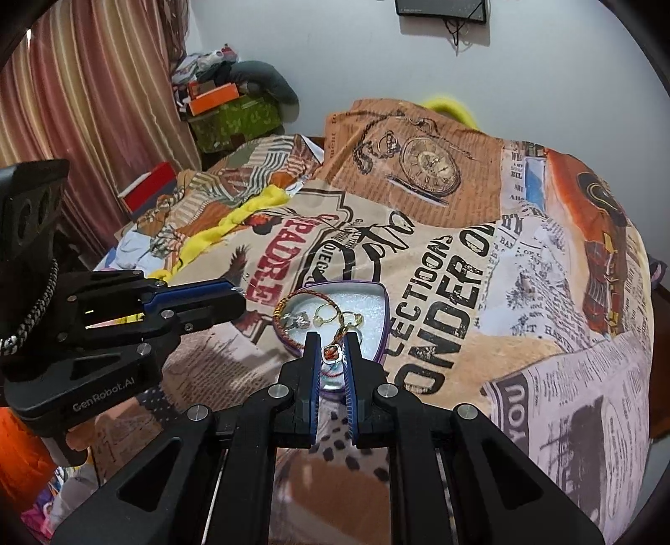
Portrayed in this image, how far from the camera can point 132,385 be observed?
0.073m

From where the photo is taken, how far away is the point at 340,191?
1.472 feet

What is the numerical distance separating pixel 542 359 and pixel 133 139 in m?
1.958

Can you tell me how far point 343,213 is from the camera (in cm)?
43.7

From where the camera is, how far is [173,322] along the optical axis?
108mm

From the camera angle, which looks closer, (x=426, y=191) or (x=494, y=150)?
(x=426, y=191)

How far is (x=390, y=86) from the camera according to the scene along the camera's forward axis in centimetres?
101.6

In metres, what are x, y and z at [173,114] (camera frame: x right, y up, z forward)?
(-1.007, 1.065, 1.219)

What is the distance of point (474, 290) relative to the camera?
0.224 meters

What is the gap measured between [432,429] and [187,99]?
5.912 feet

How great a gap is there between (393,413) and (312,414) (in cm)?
2.5

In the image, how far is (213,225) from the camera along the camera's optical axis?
2.099 feet

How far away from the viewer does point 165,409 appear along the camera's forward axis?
187 mm

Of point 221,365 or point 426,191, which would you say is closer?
point 221,365

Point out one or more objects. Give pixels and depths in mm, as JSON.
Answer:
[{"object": "heart-shaped jewelry box", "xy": [378, 302], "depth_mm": 215}, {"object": "red-stone pendant", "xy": [331, 354], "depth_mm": 195}]

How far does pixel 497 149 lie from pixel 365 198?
0.391m

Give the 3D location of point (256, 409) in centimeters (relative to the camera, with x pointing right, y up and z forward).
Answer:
(-2.1, -4.0, 6.9)

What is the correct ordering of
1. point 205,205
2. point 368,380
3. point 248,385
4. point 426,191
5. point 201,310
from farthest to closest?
1. point 205,205
2. point 426,191
3. point 248,385
4. point 201,310
5. point 368,380
